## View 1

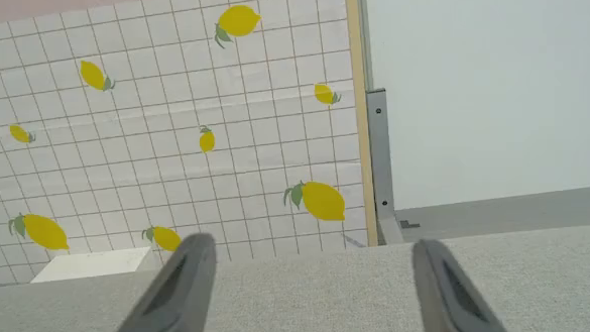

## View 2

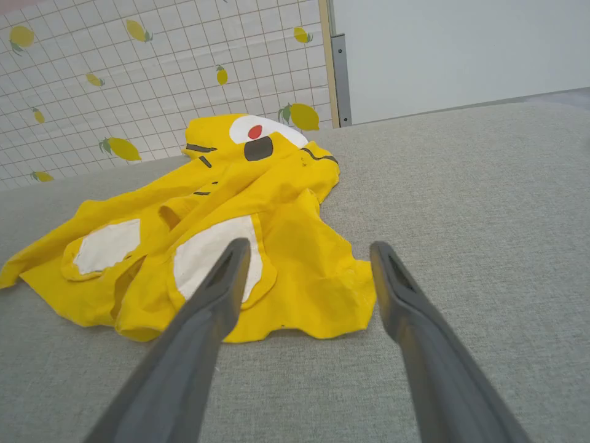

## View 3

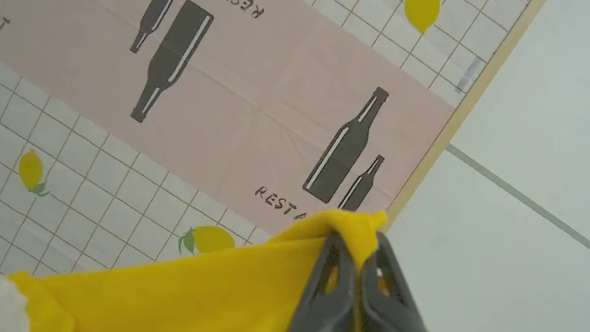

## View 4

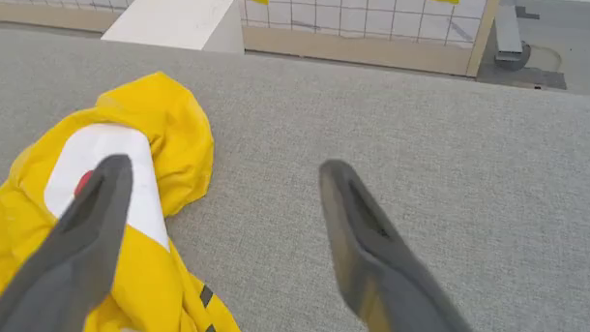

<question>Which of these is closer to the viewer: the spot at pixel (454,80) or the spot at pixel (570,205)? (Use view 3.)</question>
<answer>the spot at pixel (454,80)</answer>
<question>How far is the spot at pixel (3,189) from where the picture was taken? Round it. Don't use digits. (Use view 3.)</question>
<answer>sixty-three centimetres</answer>
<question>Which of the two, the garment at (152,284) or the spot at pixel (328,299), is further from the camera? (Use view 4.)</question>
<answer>the spot at pixel (328,299)</answer>
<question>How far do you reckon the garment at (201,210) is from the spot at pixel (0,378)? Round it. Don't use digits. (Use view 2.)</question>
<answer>eighteen centimetres</answer>
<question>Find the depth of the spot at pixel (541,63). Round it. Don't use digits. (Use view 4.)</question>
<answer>ninety-seven centimetres</answer>
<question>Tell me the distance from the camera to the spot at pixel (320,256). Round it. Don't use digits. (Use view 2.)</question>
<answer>twenty centimetres</answer>
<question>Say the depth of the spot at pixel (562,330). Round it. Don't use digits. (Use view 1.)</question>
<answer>thirty-two centimetres</answer>
